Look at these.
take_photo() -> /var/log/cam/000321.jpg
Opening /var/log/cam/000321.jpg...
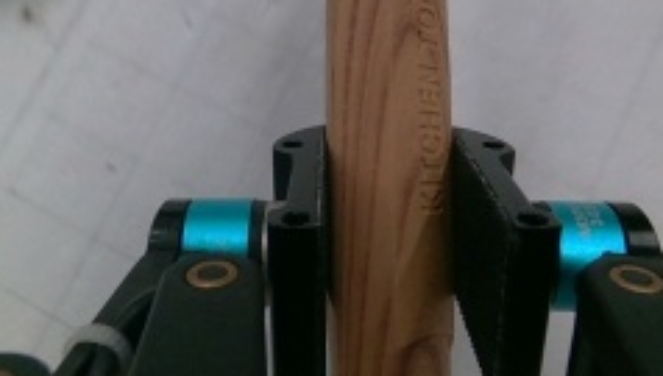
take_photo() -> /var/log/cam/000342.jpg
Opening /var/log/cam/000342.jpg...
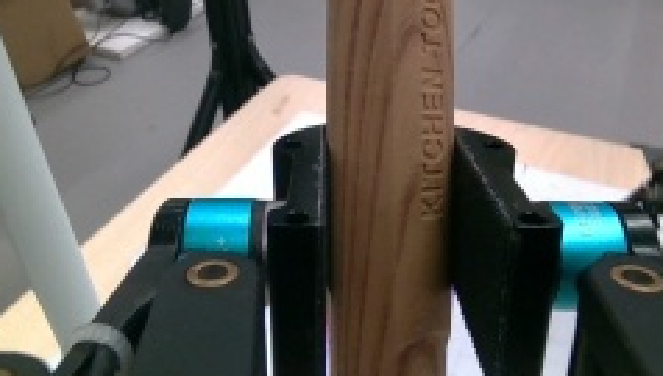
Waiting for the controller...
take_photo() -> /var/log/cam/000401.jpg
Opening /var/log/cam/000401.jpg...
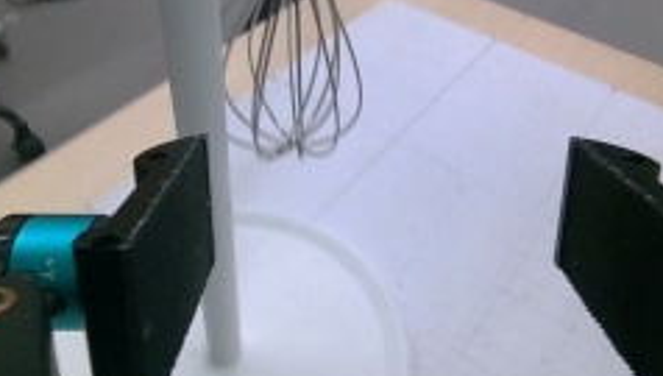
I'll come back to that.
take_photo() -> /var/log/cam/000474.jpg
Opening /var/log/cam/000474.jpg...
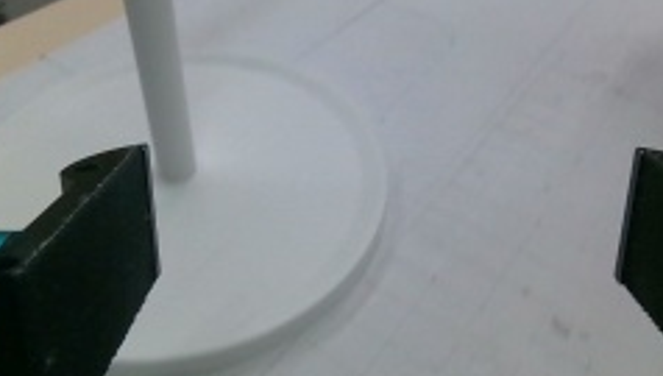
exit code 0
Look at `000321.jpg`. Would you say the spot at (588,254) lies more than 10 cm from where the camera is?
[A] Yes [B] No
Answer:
B
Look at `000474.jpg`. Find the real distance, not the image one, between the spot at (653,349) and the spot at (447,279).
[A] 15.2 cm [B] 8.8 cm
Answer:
B
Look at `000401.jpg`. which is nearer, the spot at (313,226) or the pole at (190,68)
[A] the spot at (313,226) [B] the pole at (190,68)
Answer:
B
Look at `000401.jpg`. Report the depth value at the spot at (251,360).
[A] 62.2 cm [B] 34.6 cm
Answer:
B
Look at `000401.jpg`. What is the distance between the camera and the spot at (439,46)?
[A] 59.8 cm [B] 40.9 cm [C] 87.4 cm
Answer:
A
